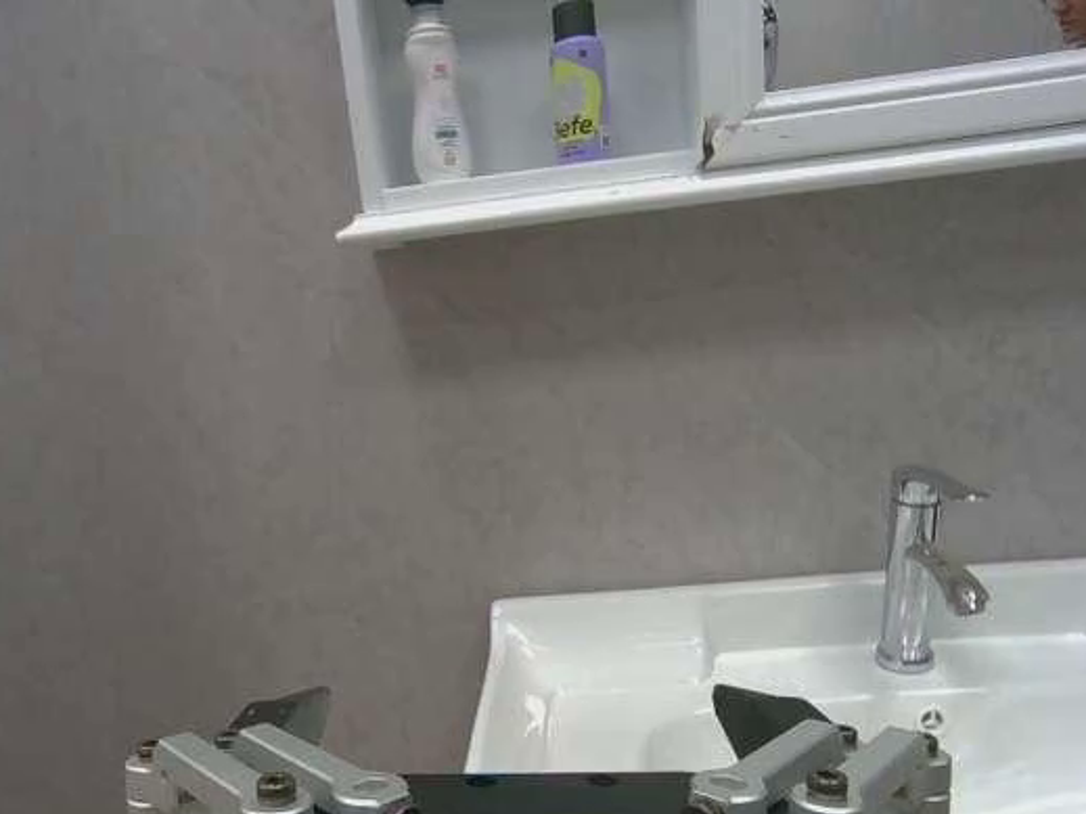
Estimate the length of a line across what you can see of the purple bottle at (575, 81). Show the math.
Physical size ~ 4.2 cm
Opposite edges: (554, 82), (606, 80)
Size in the image = sqrt((606 - 554)**2 + (82 - 80)**2) = 52 px
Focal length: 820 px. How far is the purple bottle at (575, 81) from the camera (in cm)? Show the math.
Depth = focal length * physical size / size in the image = 820 * 4.2 / 52 = 66.2 cm
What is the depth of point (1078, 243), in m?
0.72
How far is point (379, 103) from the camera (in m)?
0.69
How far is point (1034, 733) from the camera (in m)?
0.71
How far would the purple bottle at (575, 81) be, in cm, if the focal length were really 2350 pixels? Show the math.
Depth = focal length * physical size / size in the image = 2350 * 4.2 / 52 = 189.8 cm
